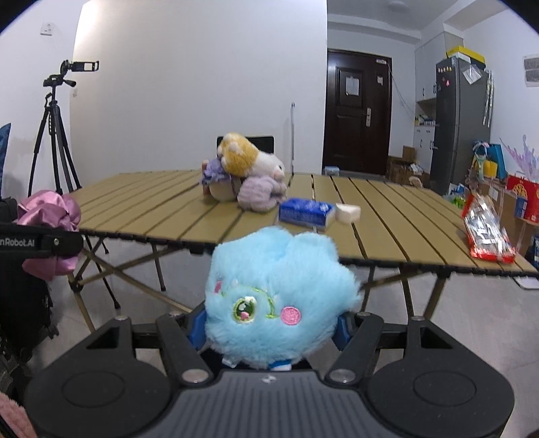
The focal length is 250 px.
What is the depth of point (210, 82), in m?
1.692
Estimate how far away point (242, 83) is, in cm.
167.2
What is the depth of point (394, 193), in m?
0.602
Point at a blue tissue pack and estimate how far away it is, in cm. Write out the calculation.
Pixel: (296, 210)
Opposite edges: (279, 208), (333, 217)
Span in the image = √((333 − 279)² + (217 − 208)²) = 55 px
Actual span ≈ 8.1 cm
Distance from the camera = focal length × actual span ÷ span in the image = 250 × 8.1 ÷ 55 = 36.8 cm
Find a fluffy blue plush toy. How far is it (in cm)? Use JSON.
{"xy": [279, 289], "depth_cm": 10.9}
